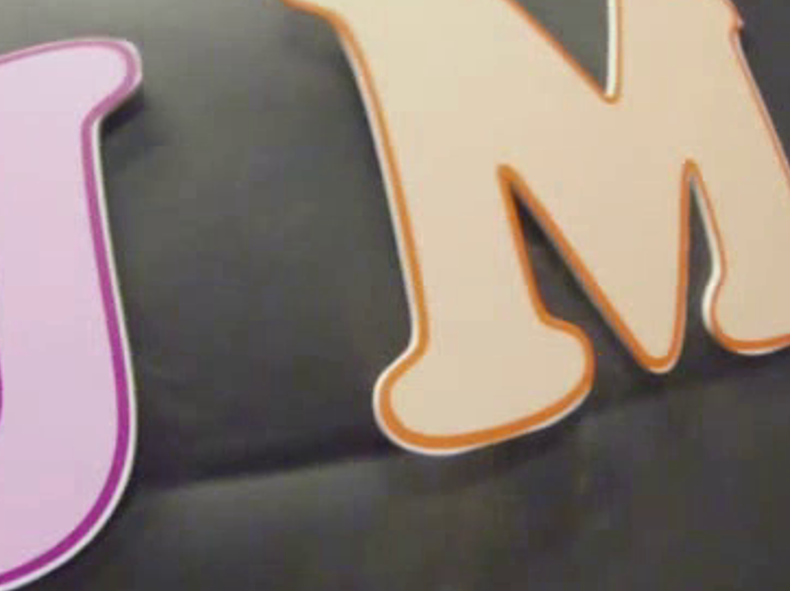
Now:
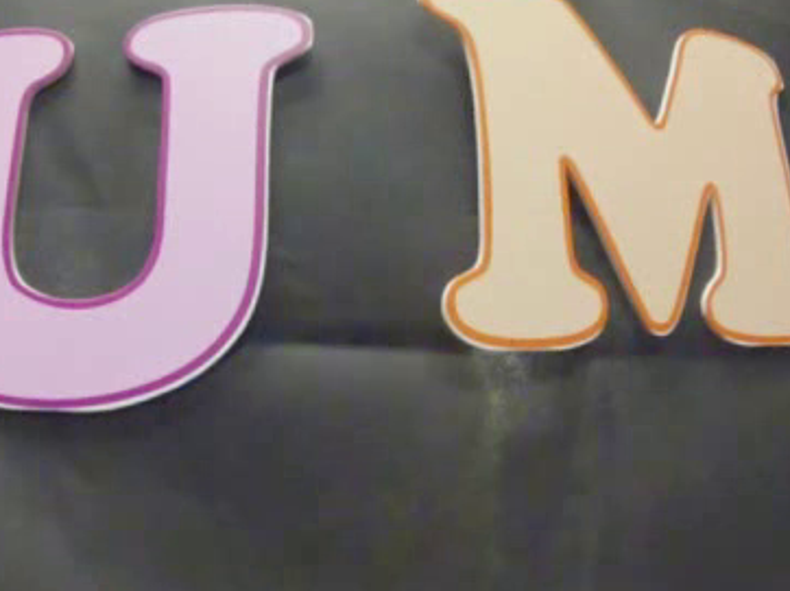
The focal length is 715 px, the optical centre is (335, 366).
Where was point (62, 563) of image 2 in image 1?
out of view
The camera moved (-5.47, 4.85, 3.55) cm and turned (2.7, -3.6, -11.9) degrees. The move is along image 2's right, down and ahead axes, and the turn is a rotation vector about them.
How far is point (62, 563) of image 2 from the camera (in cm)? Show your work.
Match in image 1: out of view, so can't triangulate
Estimated depth ~ 37.0 cm
